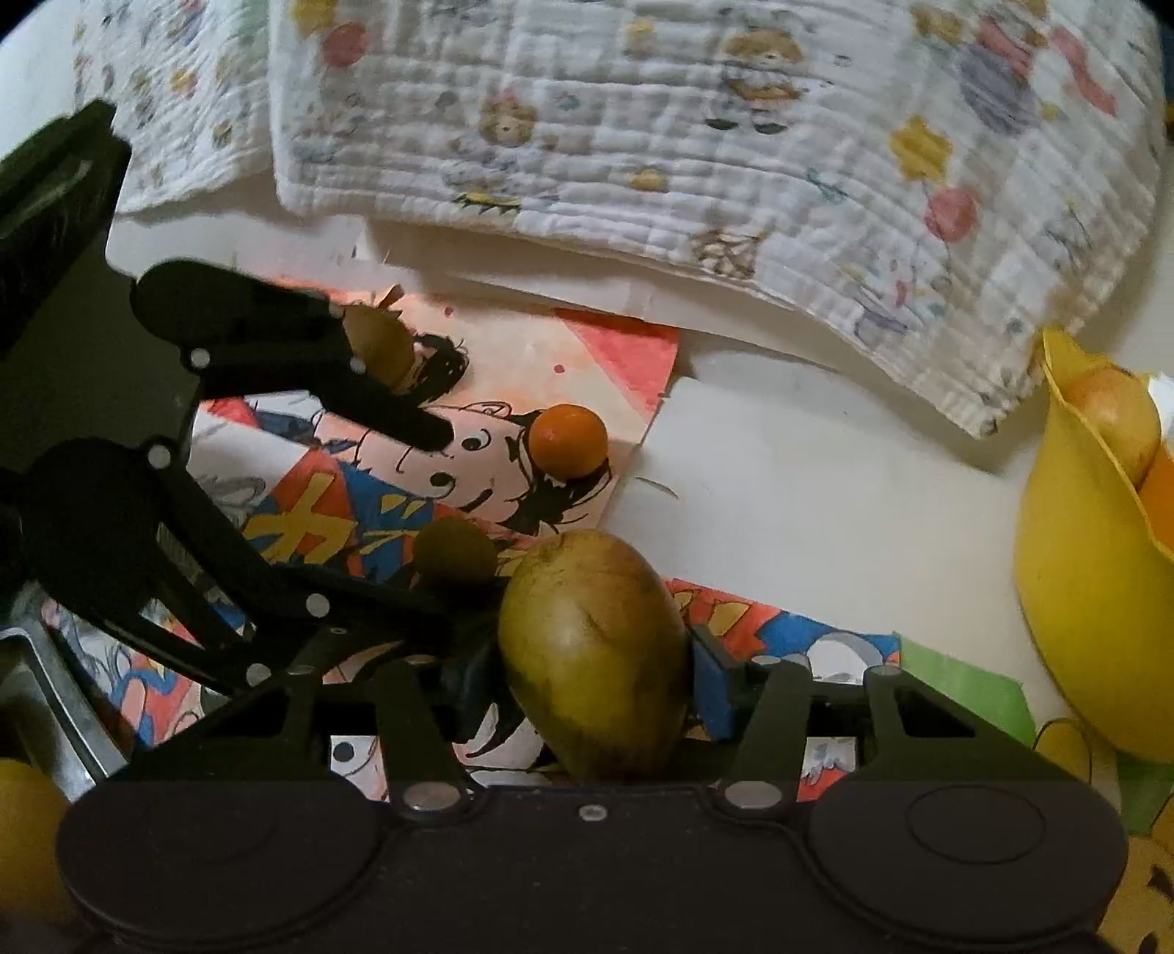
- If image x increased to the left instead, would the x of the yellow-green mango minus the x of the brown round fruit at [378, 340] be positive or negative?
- negative
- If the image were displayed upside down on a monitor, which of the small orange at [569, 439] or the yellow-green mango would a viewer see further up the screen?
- the yellow-green mango
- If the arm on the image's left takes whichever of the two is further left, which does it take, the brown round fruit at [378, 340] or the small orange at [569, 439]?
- the brown round fruit
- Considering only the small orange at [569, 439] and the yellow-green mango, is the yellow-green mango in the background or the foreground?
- the foreground
